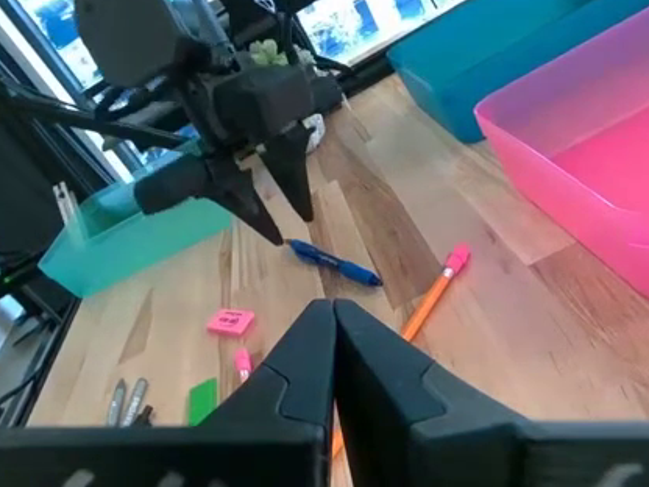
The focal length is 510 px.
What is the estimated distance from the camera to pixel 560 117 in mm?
386

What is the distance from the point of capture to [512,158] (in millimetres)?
344

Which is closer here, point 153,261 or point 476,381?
point 476,381

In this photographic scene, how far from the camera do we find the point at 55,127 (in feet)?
2.354

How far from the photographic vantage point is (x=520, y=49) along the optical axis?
16.69 inches

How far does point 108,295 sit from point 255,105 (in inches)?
14.96

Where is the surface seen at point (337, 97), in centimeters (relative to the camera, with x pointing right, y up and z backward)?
(1.7, 20.0, -69.3)

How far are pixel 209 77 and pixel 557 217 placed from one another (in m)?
0.249

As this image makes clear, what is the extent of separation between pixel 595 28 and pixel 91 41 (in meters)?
0.390

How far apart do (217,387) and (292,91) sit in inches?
8.83

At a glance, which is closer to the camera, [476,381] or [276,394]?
[276,394]

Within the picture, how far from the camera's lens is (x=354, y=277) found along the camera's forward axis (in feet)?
1.289

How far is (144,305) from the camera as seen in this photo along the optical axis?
21.15 inches

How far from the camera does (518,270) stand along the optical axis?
0.322 meters

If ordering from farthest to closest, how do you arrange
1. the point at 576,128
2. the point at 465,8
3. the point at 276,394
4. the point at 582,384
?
the point at 465,8, the point at 576,128, the point at 582,384, the point at 276,394

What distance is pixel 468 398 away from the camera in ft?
0.217

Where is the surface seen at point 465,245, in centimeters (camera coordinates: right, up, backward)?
(9.8, -0.2, -36.1)

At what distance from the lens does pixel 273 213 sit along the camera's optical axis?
0.561 m

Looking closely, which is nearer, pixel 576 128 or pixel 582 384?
pixel 582 384

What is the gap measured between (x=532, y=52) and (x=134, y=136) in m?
0.532

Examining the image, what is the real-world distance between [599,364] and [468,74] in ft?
0.871

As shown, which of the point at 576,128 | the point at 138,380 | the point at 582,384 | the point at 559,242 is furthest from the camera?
the point at 138,380

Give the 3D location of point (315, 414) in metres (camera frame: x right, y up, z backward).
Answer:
(-0.001, -0.020, -0.061)
